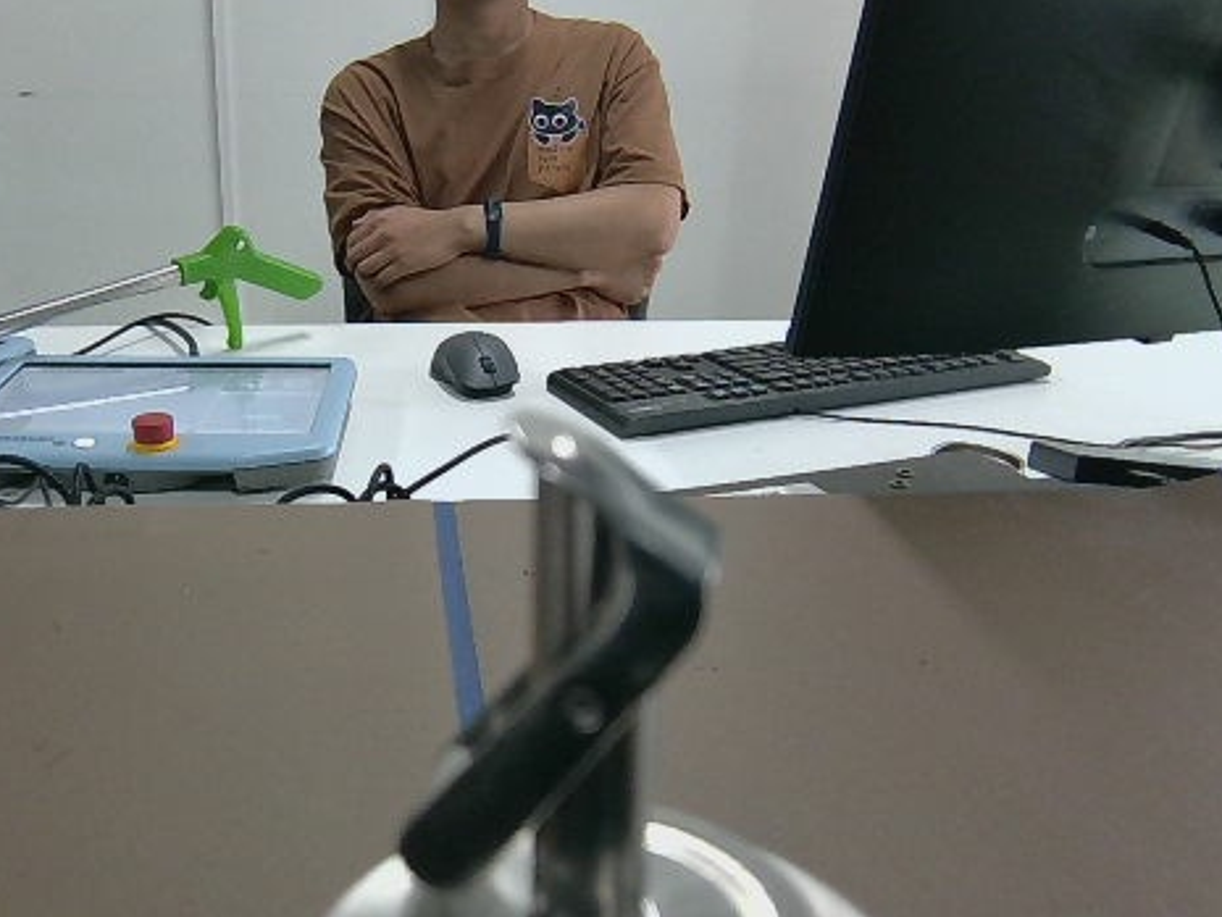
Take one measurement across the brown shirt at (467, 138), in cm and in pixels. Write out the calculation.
Physical size: about 42.5 cm
Opposite edges: (325, 166), (666, 100)
Size in the image = sqrt((666 - 325)^2 + (166 - 100)^2) = 347 px
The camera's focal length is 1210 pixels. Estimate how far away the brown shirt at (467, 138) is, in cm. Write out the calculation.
Depth = focal length * physical size / size in the image = 1210 * 42.5 / 347 = 148.2 cm
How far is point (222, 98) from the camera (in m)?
2.338
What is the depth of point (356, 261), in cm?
146.1
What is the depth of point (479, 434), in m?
0.963
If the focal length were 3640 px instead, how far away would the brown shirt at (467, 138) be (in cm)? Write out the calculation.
Depth = focal length * physical size / size in the image = 3640 * 42.5 / 347 = 445.8 cm
